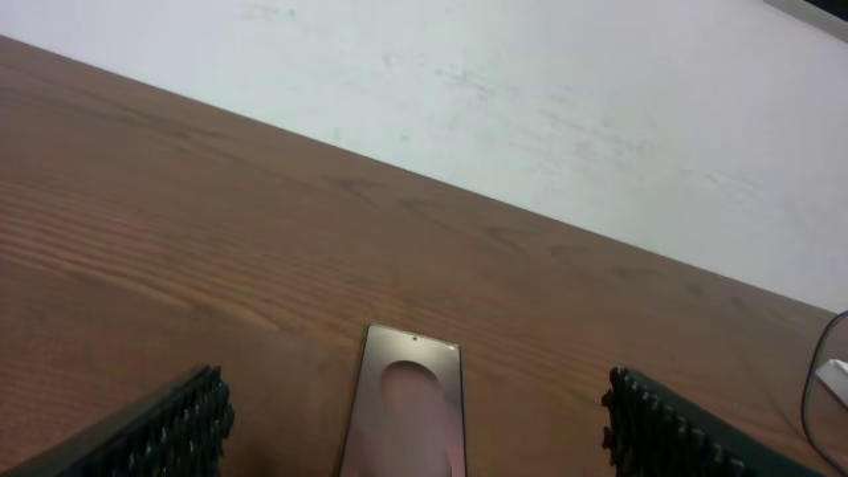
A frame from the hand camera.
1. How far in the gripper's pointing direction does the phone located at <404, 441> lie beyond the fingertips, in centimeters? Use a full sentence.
Projected onto the approach axis, the distance from the fingertips to the phone located at <404, 441> comes to 11.5 cm.
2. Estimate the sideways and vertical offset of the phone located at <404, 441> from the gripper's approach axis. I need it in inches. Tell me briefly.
Shift 0.5 in left and 6.3 in down.
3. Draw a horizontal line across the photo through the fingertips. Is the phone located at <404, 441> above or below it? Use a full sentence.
The phone located at <404, 441> appears below the fingertips in the photo.
